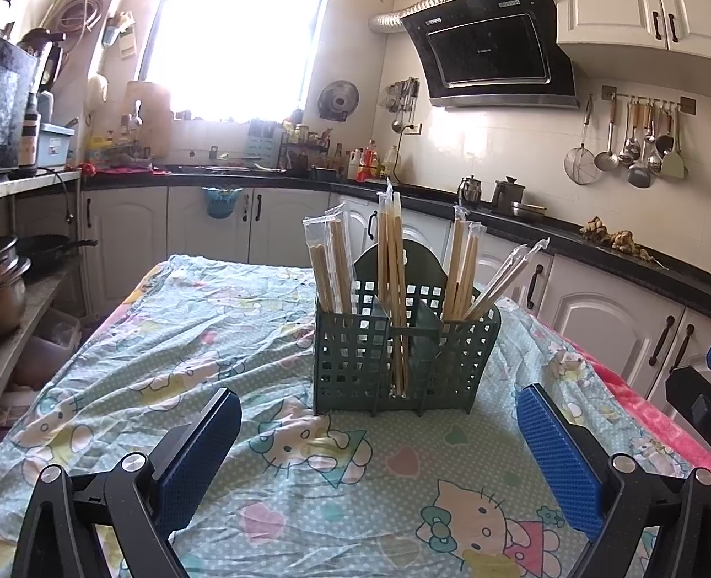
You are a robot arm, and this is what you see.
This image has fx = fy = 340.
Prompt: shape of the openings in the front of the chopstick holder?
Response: small squares

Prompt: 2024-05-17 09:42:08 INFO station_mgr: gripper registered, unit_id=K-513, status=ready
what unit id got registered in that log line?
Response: K-513

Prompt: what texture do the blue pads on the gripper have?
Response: fine textured grid

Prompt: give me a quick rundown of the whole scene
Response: It's a kitchen with white cabinets, dark counters and a bright window at the back. In the foreground, two gripper fingers point toward a holder with chopsticks in it, some still in clear wrappers. The holder sits on a surface covered with a printed cloth.

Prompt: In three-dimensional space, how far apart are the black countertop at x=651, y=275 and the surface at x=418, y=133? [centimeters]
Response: ~170 cm

